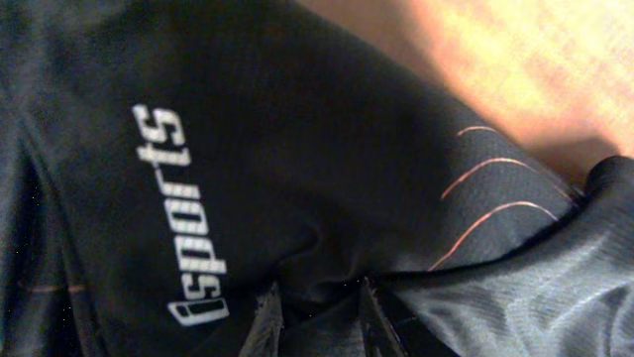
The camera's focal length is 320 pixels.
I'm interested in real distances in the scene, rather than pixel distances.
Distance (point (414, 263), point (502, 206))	34 mm
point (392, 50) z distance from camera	99 mm
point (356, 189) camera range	96 mm
